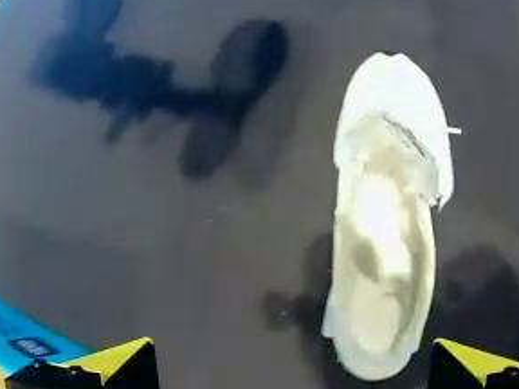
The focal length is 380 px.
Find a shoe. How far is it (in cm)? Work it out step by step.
Position in the image: (381, 220)
Edge pixels: (334, 214), (431, 220)
Size in pixels = sqrt((431 - 334)^2 + (220 - 214)^2) = 97 px
Actual size: about 6.9 cm
Depth = focal length * actual size / size in pixels = 380 * 6.9 / 97 = 27.0 cm
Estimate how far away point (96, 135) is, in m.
0.451
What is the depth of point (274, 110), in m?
0.402
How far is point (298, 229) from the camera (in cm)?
37.5
